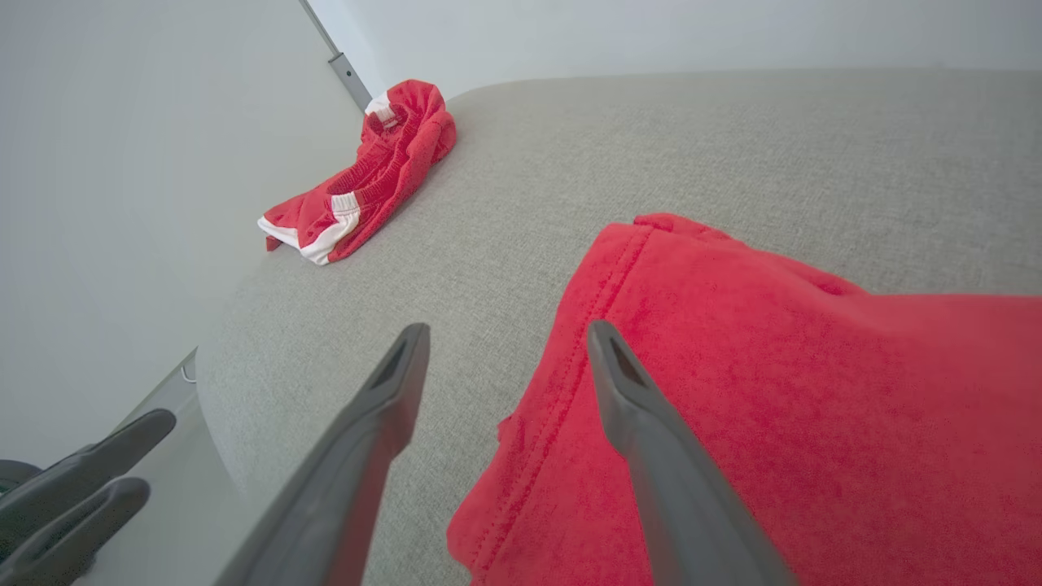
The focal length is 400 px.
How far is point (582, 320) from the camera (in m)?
0.13
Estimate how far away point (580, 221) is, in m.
0.22
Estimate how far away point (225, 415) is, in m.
0.29
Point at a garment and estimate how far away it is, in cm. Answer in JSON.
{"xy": [327, 220], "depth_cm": 31.2}
